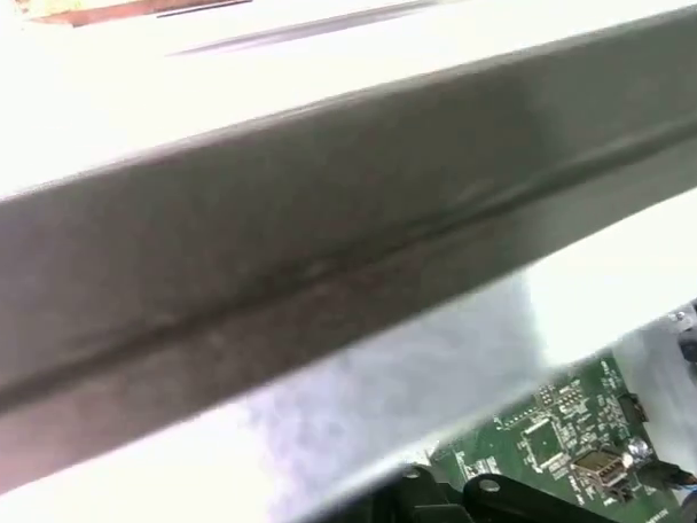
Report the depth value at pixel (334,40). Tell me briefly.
I'd say 8.6 inches.
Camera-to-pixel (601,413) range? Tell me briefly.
Pixel (601,413) sits about 7.8 inches away.
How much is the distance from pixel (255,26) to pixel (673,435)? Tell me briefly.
Somewhere around 11.1 inches.
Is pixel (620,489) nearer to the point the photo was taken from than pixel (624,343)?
Yes
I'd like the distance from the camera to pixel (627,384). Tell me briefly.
That's 8.7 inches.
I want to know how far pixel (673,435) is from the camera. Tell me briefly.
It's roughly 8.8 inches from the lens.
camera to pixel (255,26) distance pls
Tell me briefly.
Looks like 8.3 inches.
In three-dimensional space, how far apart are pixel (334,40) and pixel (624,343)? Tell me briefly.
They're about 8.1 inches apart.
